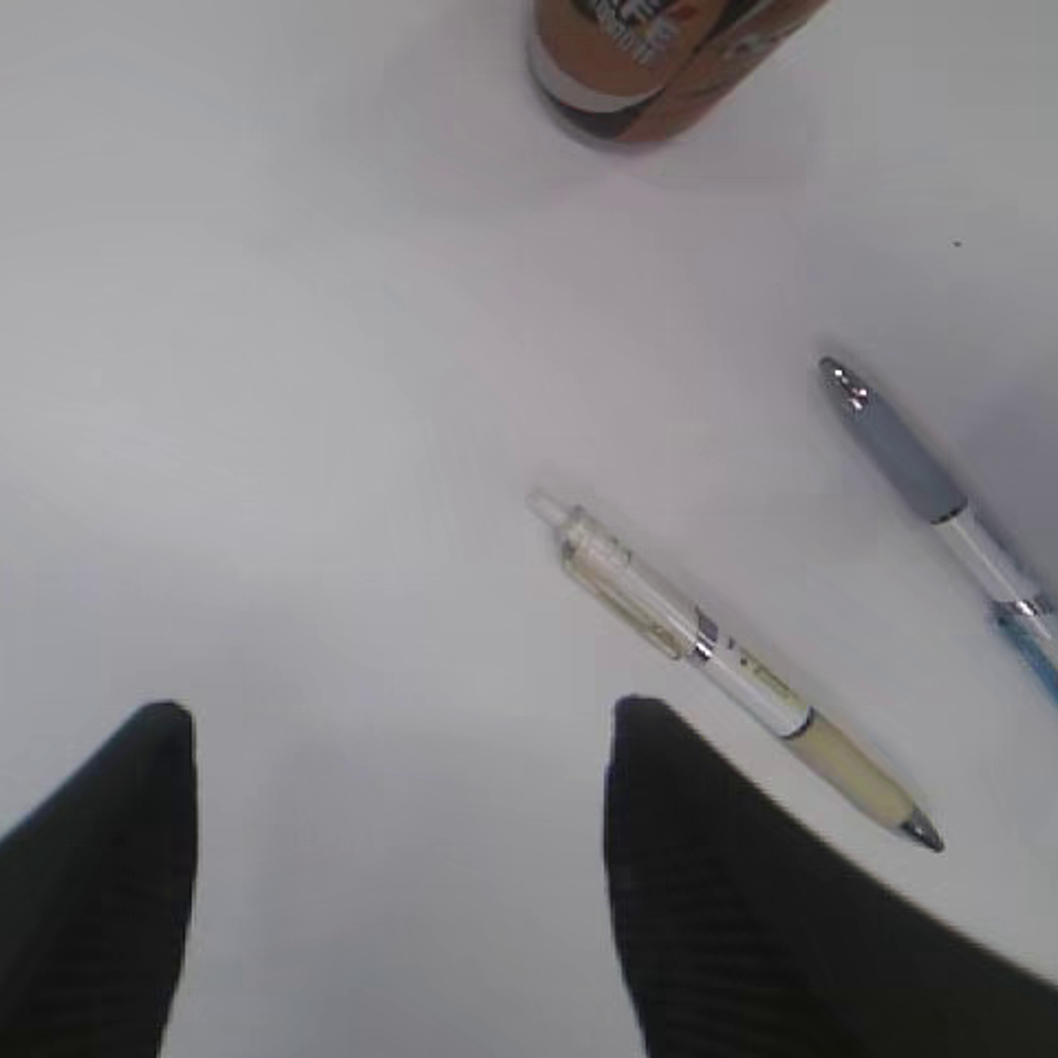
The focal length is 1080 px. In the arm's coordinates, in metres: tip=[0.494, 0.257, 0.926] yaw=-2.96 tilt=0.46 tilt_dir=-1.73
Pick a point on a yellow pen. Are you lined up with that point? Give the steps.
Yellow pen: at (737, 686)
Going straight down, the gripper lands at: (291, 655)
Gap right in the image ≈ 0.119 m
Gap up in the image ≈ -0.008 m
Image right, in the arm's axes = (cos(yaw), sin(yaw)) = (cos(-2.96), sin(-2.96)) = (-0.984, -0.181)
Image up, in the arm's axes = (-sin(yaw), cos(yaw)) = (0.181, -0.984)
Move = gap right × image right + gap up × image up = 0.119 × (-0.984, -0.181) + (-0.008) × (0.181, -0.984) = (-0.119, -0.014) m
Goal = tip + move = (0.494, 0.257) + (-0.119, -0.014) = (0.375, 0.243) m
Length of the move = √((-0.119)² + (-0.014)²) = 0.120 m
Lined up (within 0.02 m)? 0.120 ≥ 0.02, so no
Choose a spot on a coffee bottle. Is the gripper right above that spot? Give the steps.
Coffee bottle: at (660, 54)
Going straight down, the gripper lands at: (291, 655)
Gap right in the image ≈ 0.077 m
Gap up in the image ≈ 0.140 m
Image right, in the arm's axes = (cos(yaw), sin(yaw)) = (cos(-2.96), sin(-2.96)) = (-0.984, -0.181)
Image up, in the arm's axes = (-sin(yaw), cos(yaw)) = (0.181, -0.984)
Move = gap right × image right + gap up × image up = 0.077 × (-0.984, -0.181) + 0.140 × (0.181, -0.984) = (-0.050, -0.152) m
Goal = tip + move = (0.494, 0.257) + (-0.050, -0.152) = (0.444, 0.105) m
Length of the move = √((-0.050)² + (-0.152)²) = 0.160 m
Lined up (within 0.02 m)? 0.160 ≥ 0.02, so no
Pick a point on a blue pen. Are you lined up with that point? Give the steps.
Blue pen: at (968, 532)
Going straight down, the gripper lands at: (291, 655)
Gap right in the image ≈ 0.187 m
Gap up in the image ≈ 0.035 m
Image right, in the arm's axes = (cos(yaw), sin(yaw)) = (cos(-2.96), sin(-2.96)) = (-0.984, -0.181)
Image up, in the arm's axes = (-sin(yaw), cos(yaw)) = (0.181, -0.984)
Move = gap right × image right + gap up × image up = 0.187 × (-0.984, -0.181) + 0.035 × (0.181, -0.984) = (-0.178, -0.068) m
Goal = tip + move = (0.494, 0.257) + (-0.178, -0.068) = (0.316, 0.189) m
Length of the move = √((-0.178)² + (-0.068)²) = 0.191 m
Lined up (within 0.02 m)? 0.191 ≥ 0.02, so no
